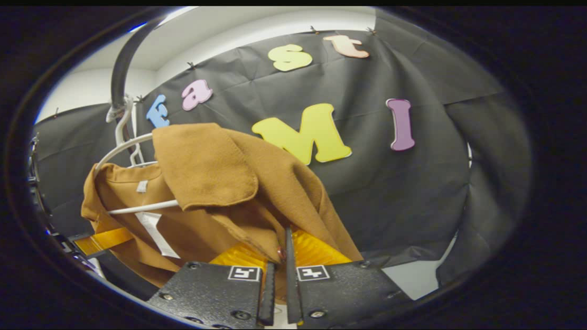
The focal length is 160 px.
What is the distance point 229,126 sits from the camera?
0.647m

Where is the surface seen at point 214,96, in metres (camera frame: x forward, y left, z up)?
(0.606, 0.353, 0.378)

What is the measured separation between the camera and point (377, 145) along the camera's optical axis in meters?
0.561

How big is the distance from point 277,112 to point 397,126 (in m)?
0.492

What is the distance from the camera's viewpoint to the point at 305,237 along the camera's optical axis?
0.114m

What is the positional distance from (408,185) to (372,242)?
0.421 meters

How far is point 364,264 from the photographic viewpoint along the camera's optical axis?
0.213 feet

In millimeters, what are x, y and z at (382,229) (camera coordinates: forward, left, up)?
(674, -485, -368)

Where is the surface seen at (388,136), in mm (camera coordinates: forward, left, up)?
(540, -383, 140)

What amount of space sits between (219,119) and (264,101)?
0.771 feet

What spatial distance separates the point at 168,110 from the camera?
58.8 cm

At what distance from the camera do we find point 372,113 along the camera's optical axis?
0.527m

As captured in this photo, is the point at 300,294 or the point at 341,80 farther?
the point at 341,80

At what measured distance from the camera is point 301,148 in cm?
62.8

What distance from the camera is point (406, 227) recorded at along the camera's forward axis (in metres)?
0.627

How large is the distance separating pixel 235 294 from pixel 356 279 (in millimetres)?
58

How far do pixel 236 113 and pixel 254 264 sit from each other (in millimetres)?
684

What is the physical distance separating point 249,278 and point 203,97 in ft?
2.658

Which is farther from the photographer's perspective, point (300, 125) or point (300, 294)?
point (300, 125)

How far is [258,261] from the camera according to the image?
0.262 feet

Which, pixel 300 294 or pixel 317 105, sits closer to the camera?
pixel 300 294
